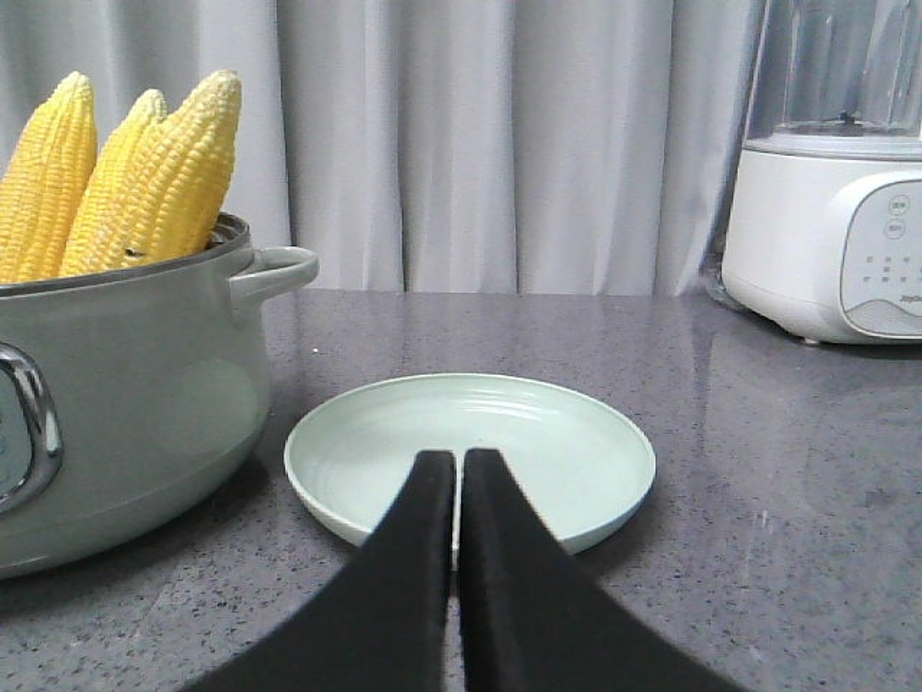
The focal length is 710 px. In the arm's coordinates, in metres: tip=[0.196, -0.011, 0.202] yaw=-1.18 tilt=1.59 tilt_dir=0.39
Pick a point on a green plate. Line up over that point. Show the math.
Green plate: pixel (548, 433)
Going straight down, the gripper lands: below the image
Offset right in the image ~ 0.059 m
Offset up in the image ~ 0.280 m
Image right, in the arm's axes = (cos(yaw), sin(yaw)) = (cos(-1.18), sin(-1.18)) = (0.381, -0.925)
Image up, in the arm's axes = (-sin(yaw), cos(yaw)) = (0.925, 0.381)
Move = offset right * image right + offset up * image up = 0.059 * (0.381, -0.925) + 0.280 * (0.925, 0.381) = (0.281, 0.052) m
New position = tip + move = (0.196, -0.011) + (0.281, 0.052) = (0.477, 0.041) m
Length of the move = sqrt(0.281**2 + 0.052**2) = 0.286 m
Lined up before moving (within 0.02 m)? 0.286 >= 0.02, so no
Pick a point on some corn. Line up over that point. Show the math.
Corn: pixel (159, 175)
Going straight down, the gripper lands: below the image
Offset right in the image ~ -0.131 m
Offset up in the image ~ 0.222 m
Image right, in the arm's axes = (cos(yaw), sin(yaw)) = (cos(-1.18), sin(-1.18)) = (0.381, -0.925)
Image up, in the arm's axes = (-sin(yaw), cos(yaw)) = (0.925, 0.381)
Move = offset right * image right + offset up * image up = -0.131 * (0.381, -0.925) + 0.222 * (0.925, 0.381) = (0.155, 0.206) m
New position = tip + move = (0.196, -0.011) + (0.155, 0.206) = (0.351, 0.195) m
Length of the move = sqrt(0.155**2 + 0.206**2) = 0.258 m
Lined up before moving (within 0.02 m)? 0.258 >= 0.02, so no
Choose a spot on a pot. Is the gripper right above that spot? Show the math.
Pot: pixel (130, 418)
Going straight down, the gripper lands: below the image
Offset right in the image ~ -0.134 m
Offset up in the image ~ 0.166 m
Image right, in the arm's axes = (cos(yaw), sin(yaw)) = (cos(-1.18), sin(-1.18)) = (0.381, -0.925)
Image up, in the arm's axes = (-sin(yaw), cos(yaw)) = (0.925, 0.381)
Move = offset right * image right + offset up * image up = -0.134 * (0.381, -0.925) + 0.166 * (0.925, 0.381) = (0.102, 0.187) m
New position = tip + move = (0.196, -0.011) + (0.102, 0.187) = (0.298, 0.176) m
Length of the move = sqrt(0.102**2 + 0.187**2) = 0.213 m
Lined up (within 0.02 m)? 0.213 >= 0.02, so no
